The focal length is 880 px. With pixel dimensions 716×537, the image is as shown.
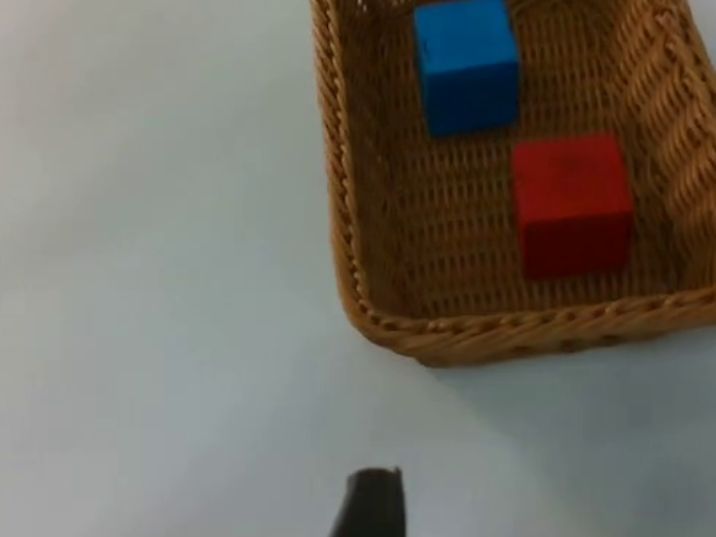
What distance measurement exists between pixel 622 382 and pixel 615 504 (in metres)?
0.061

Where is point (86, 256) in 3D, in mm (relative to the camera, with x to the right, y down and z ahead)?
(-153, -7, 498)

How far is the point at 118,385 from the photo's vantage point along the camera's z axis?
0.451m

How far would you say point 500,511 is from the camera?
1.304 ft

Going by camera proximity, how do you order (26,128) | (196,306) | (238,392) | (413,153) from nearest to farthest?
(238,392) → (196,306) → (413,153) → (26,128)

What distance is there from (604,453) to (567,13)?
281 mm

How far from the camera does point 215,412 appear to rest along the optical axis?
0.438 meters

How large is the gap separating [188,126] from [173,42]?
0.077 m

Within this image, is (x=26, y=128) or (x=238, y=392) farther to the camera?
(x=26, y=128)

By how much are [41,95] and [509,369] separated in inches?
13.72

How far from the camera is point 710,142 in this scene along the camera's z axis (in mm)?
428

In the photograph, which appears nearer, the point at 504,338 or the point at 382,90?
the point at 504,338

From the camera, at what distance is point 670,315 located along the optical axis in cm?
36.8

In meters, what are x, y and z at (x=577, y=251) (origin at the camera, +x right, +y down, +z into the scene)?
(0.105, -0.008, 0.428)

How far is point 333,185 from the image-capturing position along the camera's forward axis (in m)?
0.430

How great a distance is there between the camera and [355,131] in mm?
463

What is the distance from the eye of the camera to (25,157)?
1.783ft

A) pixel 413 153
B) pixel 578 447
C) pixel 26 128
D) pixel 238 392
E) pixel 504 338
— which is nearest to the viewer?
pixel 504 338

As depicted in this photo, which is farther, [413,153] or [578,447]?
[413,153]

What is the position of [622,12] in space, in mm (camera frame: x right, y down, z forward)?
(152, -147, 518)

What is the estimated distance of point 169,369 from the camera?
453 millimetres

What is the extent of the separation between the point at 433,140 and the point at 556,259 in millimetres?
115

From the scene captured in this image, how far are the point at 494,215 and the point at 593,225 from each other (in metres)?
0.074
